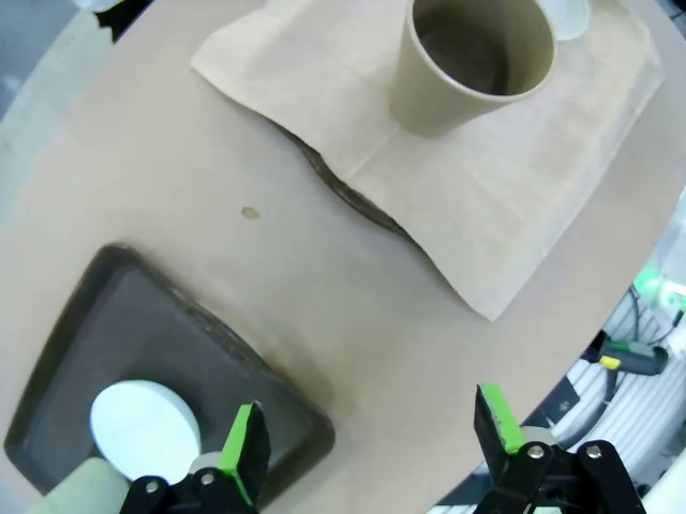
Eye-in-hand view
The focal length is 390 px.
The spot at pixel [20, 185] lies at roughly 324 millimetres from the camera.
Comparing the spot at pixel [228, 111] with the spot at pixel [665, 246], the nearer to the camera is the spot at pixel [228, 111].
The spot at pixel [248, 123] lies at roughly 329 millimetres from the camera.
